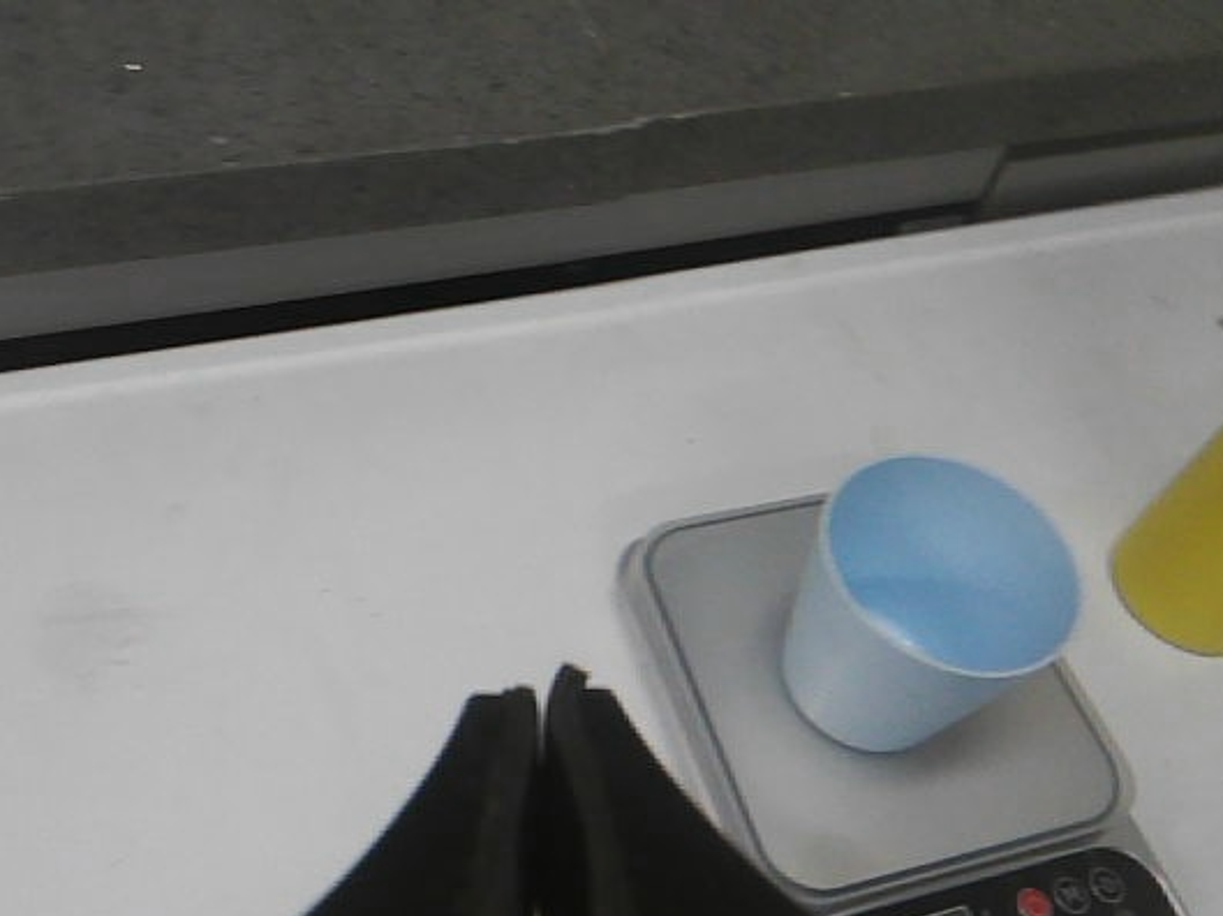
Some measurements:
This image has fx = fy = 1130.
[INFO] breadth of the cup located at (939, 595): 96 millimetres
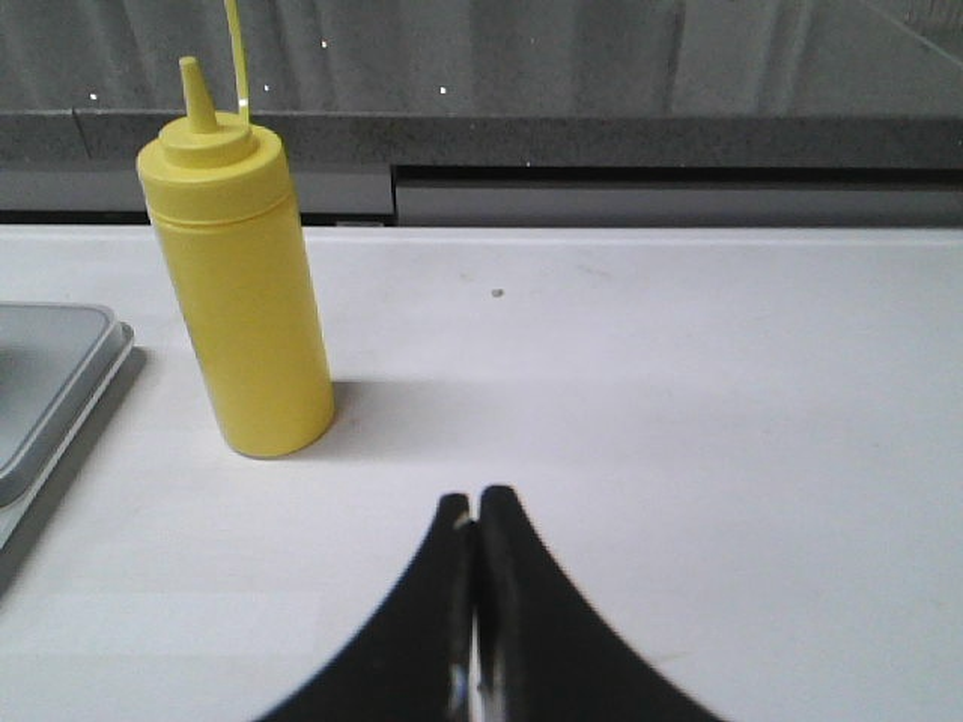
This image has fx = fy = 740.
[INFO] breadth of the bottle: 57 millimetres
